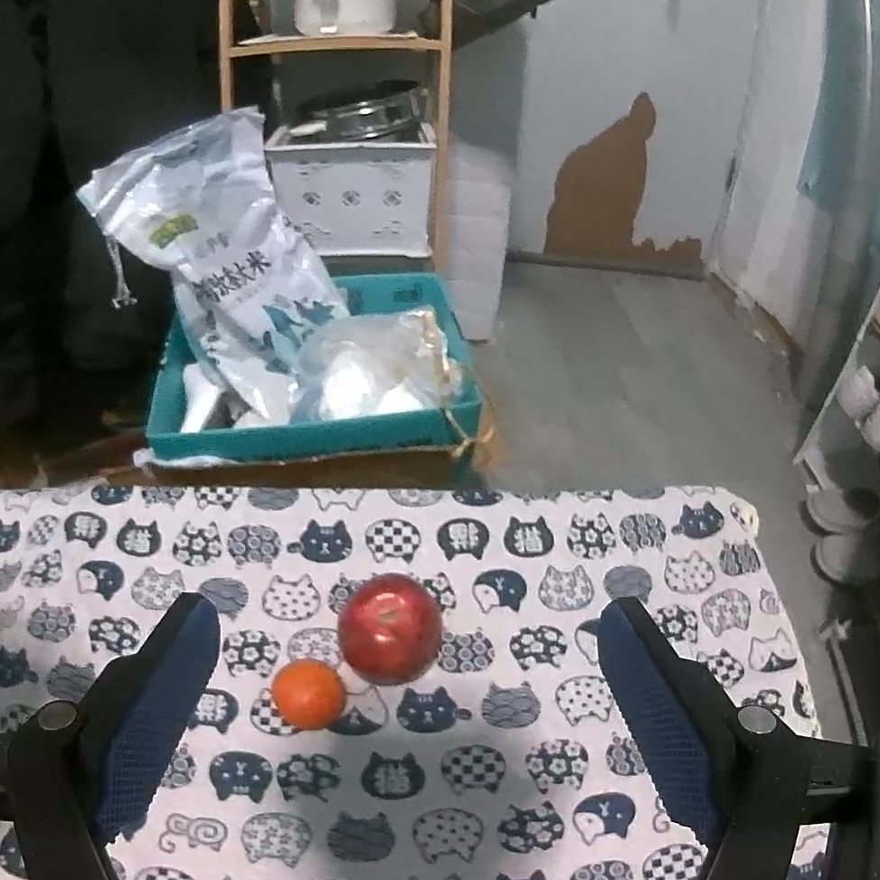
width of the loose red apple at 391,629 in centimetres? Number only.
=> 6.7
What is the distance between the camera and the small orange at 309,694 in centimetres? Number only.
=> 31.1
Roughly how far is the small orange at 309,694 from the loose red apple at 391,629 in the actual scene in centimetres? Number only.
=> 6.4
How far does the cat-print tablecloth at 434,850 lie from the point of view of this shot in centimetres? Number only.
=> 27.2
